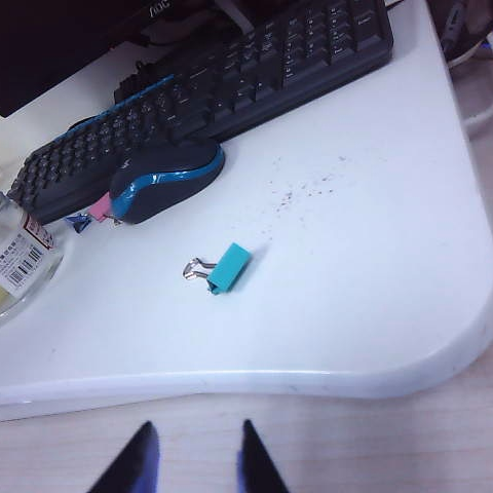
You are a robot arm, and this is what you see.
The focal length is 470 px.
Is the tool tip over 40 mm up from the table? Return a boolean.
True.
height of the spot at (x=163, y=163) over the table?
29 mm.
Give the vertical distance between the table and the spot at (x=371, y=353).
0 mm.
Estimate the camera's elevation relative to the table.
153 mm.
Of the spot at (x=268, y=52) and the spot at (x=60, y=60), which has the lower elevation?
The spot at (x=268, y=52).
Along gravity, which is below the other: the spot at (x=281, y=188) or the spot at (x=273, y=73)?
The spot at (x=281, y=188).
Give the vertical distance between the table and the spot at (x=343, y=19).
26 mm.
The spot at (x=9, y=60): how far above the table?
125 mm.
